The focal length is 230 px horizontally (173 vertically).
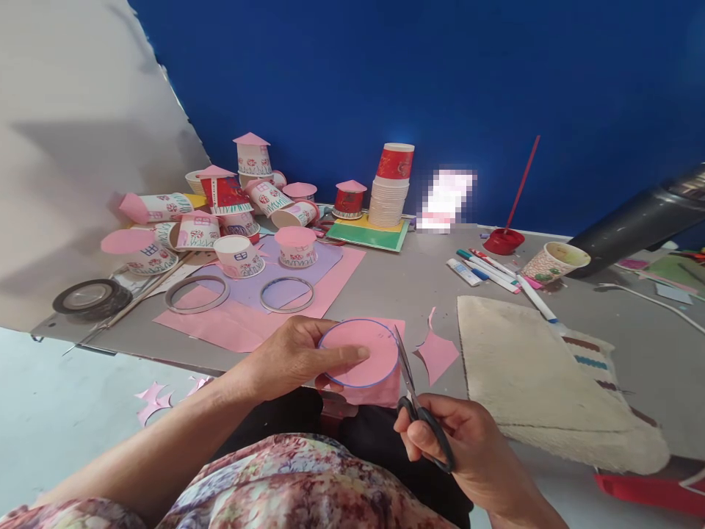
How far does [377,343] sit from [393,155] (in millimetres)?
403

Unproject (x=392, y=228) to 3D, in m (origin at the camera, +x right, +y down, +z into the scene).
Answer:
(0.088, -0.107, 0.521)

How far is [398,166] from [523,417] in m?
0.496

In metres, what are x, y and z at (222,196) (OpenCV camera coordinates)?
(-0.217, -0.151, 0.394)

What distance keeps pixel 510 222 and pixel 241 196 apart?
1.691 ft

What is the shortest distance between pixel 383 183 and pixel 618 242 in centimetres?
40.1

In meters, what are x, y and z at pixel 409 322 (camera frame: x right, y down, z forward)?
(0.084, 0.114, 0.344)

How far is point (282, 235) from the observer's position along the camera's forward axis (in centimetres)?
37.3

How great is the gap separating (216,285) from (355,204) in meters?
0.342

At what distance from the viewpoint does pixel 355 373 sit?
0.672 ft

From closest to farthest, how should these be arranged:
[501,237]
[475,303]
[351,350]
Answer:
[351,350] < [475,303] < [501,237]

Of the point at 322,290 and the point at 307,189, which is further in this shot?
the point at 307,189

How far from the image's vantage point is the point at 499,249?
488mm

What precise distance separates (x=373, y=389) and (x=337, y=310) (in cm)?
14.1

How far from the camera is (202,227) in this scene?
38.1 centimetres

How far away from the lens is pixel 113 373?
82.9 centimetres

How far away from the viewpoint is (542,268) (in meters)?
0.400

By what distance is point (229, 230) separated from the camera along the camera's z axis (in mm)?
444

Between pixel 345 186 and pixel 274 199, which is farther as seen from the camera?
pixel 345 186

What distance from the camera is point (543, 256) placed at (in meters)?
0.395

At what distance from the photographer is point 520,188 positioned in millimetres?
434

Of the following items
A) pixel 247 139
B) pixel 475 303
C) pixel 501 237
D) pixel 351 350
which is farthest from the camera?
pixel 501 237

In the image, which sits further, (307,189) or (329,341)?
(307,189)
